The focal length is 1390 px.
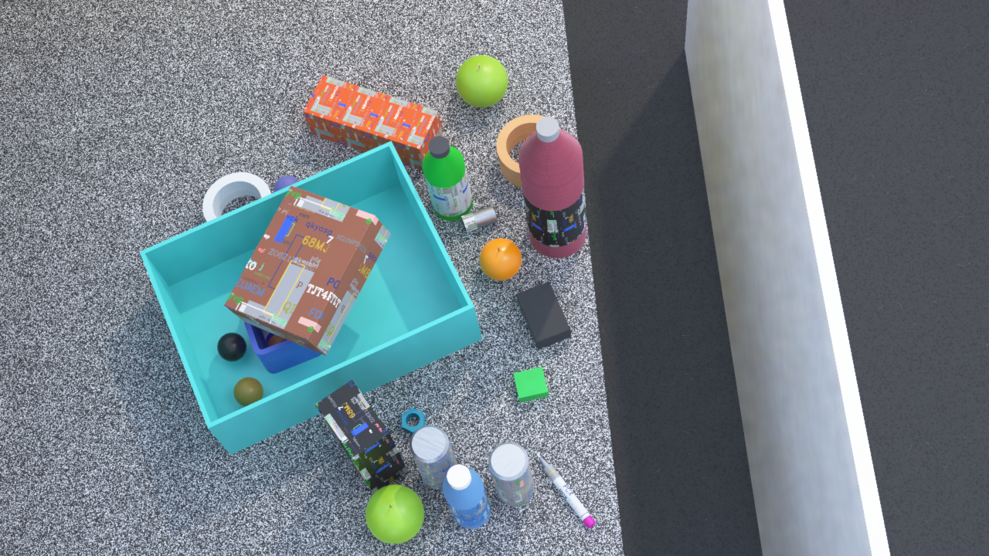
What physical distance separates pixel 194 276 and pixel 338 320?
1.029ft

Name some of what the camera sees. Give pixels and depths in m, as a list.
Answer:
- bottle (446, 180): 2.011 m

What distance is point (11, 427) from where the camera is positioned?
2044 millimetres

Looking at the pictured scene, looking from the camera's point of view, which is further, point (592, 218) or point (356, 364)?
point (592, 218)

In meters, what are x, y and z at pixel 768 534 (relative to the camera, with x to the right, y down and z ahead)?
(0.490, 0.459, 2.478)

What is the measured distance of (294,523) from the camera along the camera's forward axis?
1946mm

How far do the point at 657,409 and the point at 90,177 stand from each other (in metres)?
1.169

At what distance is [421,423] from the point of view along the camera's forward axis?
6.476 ft

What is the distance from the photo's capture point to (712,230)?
2.877m

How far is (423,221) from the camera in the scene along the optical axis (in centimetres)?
204.1

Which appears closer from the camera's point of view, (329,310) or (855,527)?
(855,527)

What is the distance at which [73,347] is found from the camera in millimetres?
2089

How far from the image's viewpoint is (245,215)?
6.697ft

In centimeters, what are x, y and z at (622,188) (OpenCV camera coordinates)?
(27.1, -19.1, 293.6)

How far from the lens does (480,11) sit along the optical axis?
228.2 cm

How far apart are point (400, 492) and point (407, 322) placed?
285 millimetres

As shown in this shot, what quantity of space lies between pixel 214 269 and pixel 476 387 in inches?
17.79

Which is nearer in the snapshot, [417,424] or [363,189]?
[417,424]
